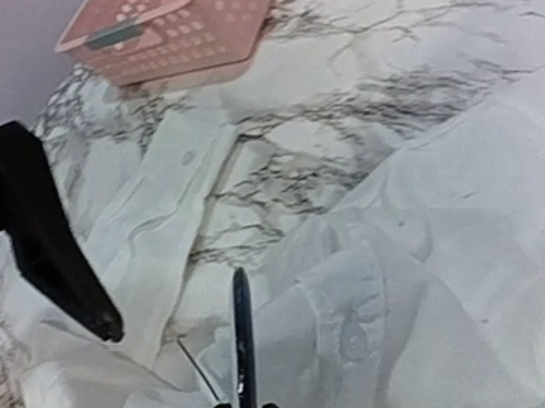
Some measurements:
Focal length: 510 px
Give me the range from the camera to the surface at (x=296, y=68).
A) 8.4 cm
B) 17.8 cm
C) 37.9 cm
C)
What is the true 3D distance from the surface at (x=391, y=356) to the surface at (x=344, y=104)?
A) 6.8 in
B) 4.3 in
A)
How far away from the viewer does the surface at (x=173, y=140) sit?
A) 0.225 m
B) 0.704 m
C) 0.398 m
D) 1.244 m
C)
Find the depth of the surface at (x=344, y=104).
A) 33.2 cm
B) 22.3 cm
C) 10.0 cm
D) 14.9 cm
A)
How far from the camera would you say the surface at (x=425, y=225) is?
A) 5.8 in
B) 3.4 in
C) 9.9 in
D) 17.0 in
C)
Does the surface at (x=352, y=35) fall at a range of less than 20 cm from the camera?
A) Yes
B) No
B)
